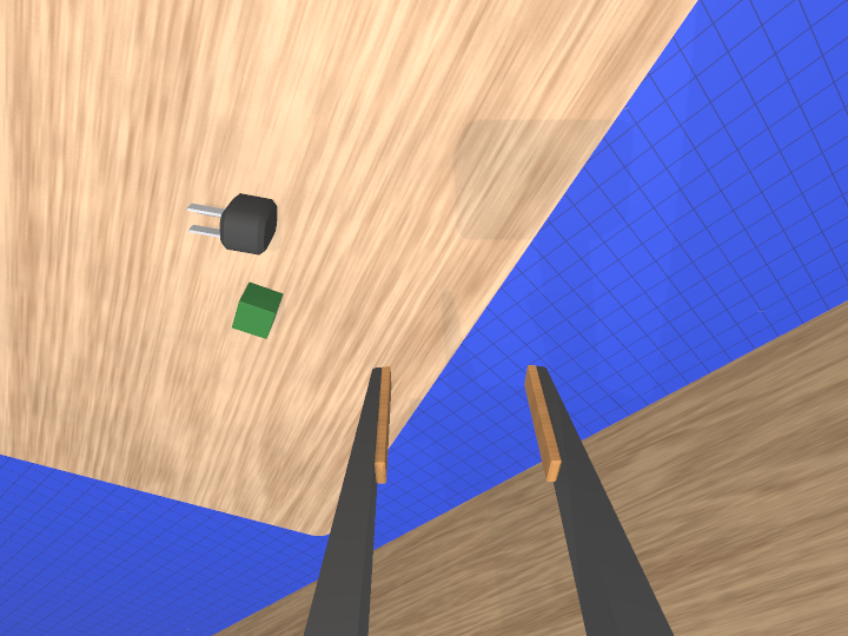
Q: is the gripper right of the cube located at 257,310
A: Yes
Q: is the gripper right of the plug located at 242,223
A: Yes
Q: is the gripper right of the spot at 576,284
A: No
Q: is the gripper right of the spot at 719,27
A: No
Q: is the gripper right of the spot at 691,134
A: No
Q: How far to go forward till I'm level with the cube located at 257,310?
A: 15.1 centimeters
